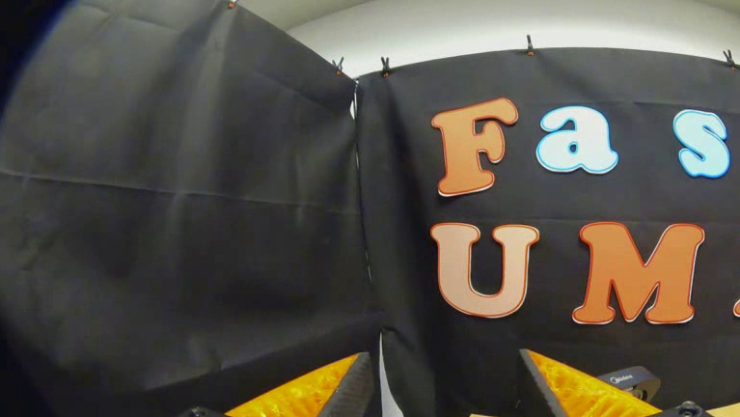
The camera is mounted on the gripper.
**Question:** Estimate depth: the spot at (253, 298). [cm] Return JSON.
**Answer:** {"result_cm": 60.6}

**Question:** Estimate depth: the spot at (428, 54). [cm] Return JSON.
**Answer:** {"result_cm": 97.2}

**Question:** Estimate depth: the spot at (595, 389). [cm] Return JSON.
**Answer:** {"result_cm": 7.5}

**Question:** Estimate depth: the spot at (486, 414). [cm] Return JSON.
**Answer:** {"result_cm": 69.1}

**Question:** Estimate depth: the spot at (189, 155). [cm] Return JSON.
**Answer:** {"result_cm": 55.0}

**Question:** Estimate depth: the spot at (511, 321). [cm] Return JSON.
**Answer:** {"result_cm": 68.1}

